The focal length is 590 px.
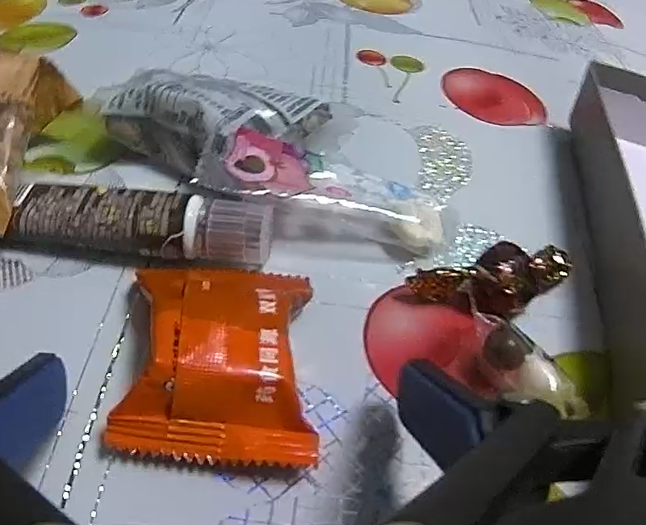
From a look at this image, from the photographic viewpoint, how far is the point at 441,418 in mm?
121

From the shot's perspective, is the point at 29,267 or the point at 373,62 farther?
the point at 373,62

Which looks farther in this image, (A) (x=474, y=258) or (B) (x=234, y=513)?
(A) (x=474, y=258)

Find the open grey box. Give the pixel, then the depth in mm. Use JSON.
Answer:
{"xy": [617, 181], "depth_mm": 213}

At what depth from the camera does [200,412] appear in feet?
0.485

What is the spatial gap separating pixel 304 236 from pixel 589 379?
4.50 inches

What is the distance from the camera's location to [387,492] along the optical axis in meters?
0.156

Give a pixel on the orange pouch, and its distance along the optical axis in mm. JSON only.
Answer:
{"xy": [213, 367], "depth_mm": 149}

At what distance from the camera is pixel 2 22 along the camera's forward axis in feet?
1.012

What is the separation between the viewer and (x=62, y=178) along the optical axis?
0.222m

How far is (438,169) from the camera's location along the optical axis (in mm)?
255

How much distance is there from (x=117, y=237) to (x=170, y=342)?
53 mm

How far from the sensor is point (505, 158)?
0.268 m

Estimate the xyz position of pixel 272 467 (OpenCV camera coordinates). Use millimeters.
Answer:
(-12, 56, 157)

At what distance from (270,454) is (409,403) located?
3.8 centimetres

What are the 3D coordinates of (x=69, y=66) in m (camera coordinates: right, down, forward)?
(-0.129, -0.101, 0.278)

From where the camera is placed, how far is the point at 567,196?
256 millimetres

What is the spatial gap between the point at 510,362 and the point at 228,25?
24.9cm

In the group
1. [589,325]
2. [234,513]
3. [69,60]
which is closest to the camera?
[234,513]
